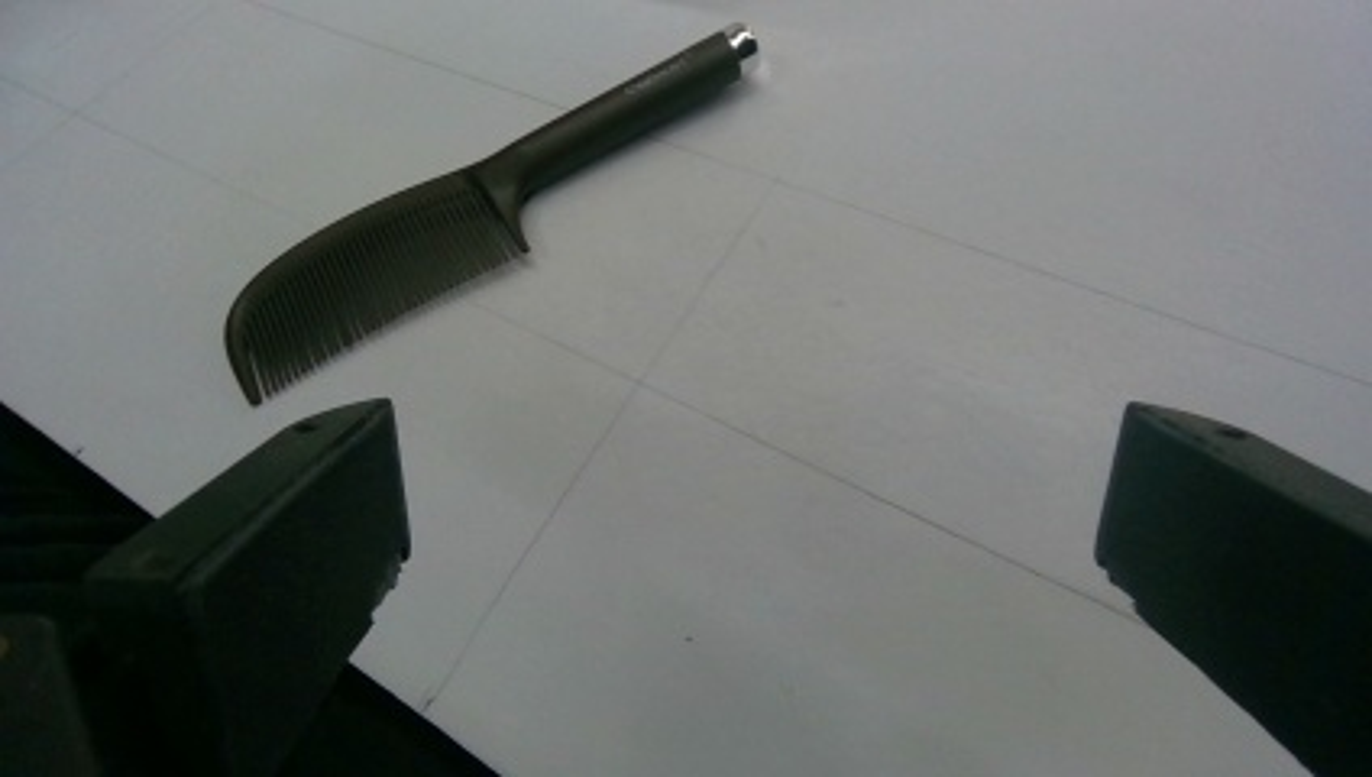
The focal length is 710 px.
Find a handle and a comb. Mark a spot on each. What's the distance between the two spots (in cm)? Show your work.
Handle: at (694, 76), depth ~ 25.7 cm
Comb: at (386, 260), depth ~ 24.6 cm
Offset in the image plane ~ 12.8 cm
Depth offset = 25.7 - 24.6 = 1.1 cm
Straight-line distance = sqrt(offset in the image plane**2 + depth offset**2) = sqrt(12.8**2 + 1.1**2) = 12.8 cm
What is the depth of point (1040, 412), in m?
0.202
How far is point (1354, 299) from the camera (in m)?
0.207
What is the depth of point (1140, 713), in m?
0.166
